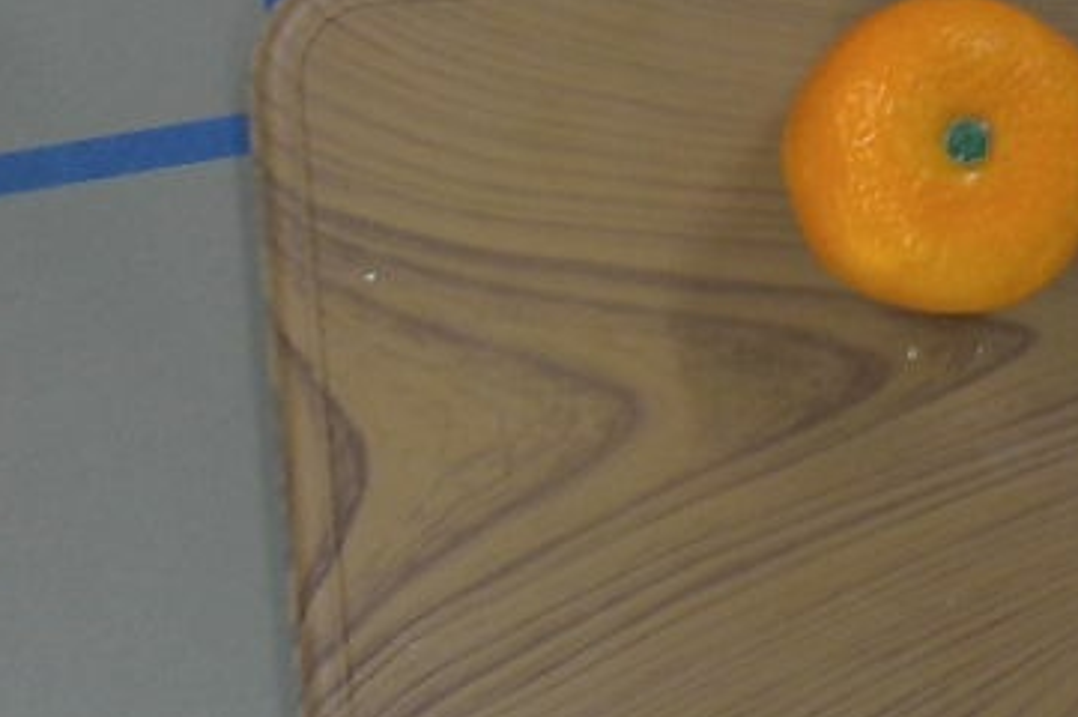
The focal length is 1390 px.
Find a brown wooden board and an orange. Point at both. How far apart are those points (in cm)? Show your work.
Brown wooden board: pixel (688, 542), depth ≈ 32.8 cm
Orange: pixel (948, 132), depth ≈ 28.6 cm
Gap in the image plane ≈ 11.0 cm
Depth gap = 32.8 − 28.6 = 4.2 cm
Distance = √(gap in the image plane² + depth gap²) = √(11.0² + 4.2²) = 11.8 cm
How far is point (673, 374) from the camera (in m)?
0.329
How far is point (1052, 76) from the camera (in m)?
0.288
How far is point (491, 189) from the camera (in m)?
0.328
